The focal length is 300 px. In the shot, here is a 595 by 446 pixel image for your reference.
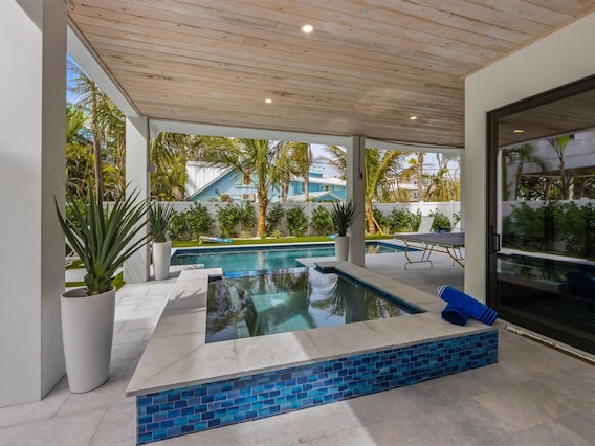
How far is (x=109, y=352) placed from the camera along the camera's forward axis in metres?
2.33

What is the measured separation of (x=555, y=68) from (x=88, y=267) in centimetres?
454

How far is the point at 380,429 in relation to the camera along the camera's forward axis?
5.96 ft

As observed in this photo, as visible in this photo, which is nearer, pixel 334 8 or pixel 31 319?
pixel 31 319

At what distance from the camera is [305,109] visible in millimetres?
5105

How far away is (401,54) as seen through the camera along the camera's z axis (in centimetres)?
333

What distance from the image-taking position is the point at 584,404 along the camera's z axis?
2059 mm

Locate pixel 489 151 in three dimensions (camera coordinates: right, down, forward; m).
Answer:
(2.27, -0.85, 3.62)

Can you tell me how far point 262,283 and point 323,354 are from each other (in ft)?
10.4

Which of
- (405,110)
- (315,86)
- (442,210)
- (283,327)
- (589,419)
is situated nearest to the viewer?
(589,419)

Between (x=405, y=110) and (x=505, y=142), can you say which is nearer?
(x=505, y=142)

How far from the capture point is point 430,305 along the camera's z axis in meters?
3.17

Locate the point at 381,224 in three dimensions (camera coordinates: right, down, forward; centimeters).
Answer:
(381, 7, 1378)

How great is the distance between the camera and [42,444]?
65.9 inches

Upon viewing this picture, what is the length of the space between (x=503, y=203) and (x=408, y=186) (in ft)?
67.6

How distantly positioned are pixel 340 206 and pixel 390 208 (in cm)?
792

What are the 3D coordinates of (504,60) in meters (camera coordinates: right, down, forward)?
(2.31, -1.82, 3.42)

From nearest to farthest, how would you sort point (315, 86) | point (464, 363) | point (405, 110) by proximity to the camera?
1. point (464, 363)
2. point (315, 86)
3. point (405, 110)

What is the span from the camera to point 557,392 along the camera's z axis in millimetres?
2197

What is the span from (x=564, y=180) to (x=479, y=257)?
3.87 ft

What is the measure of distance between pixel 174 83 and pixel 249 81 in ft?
3.35

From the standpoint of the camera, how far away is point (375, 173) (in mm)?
11870

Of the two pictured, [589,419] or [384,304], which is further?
[384,304]
